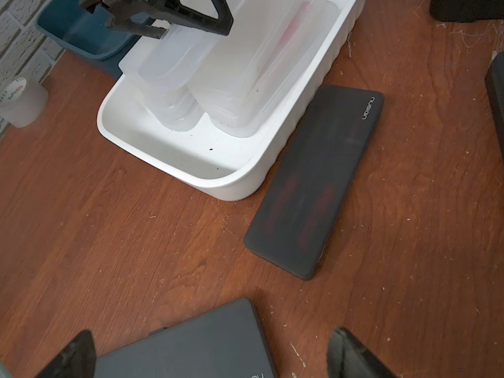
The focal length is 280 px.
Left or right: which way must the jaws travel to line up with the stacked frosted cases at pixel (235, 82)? Easy: right.
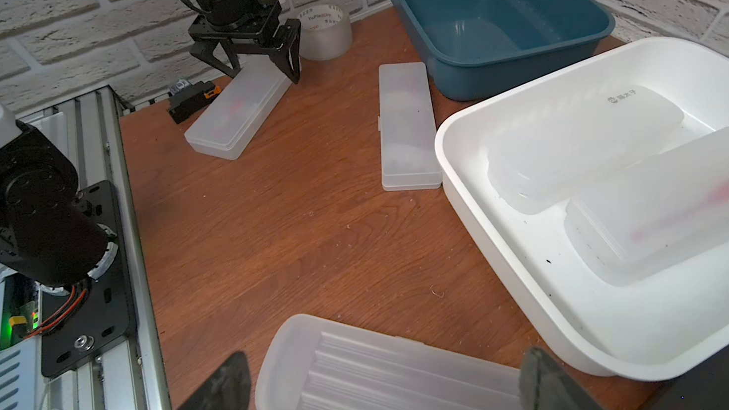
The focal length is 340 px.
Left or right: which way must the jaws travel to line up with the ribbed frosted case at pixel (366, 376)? Easy: left.
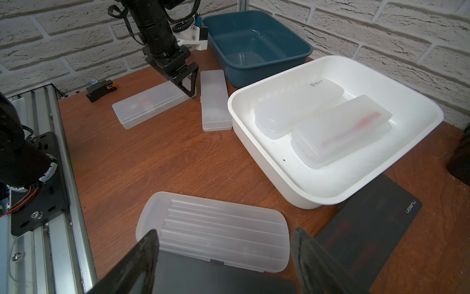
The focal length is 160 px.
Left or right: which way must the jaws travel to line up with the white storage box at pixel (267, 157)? Easy: right.
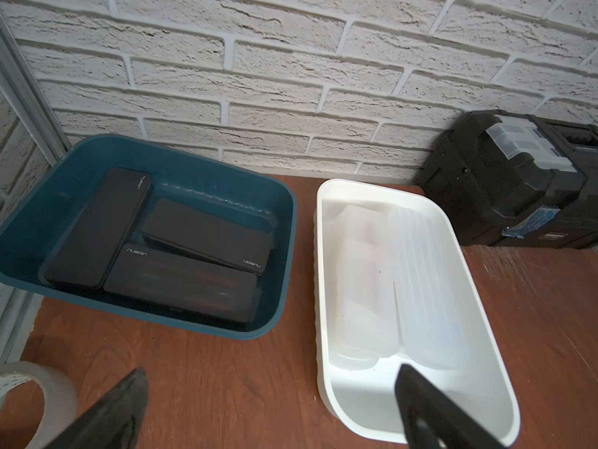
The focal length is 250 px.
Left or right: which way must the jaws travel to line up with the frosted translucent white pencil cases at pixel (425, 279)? Easy: right.
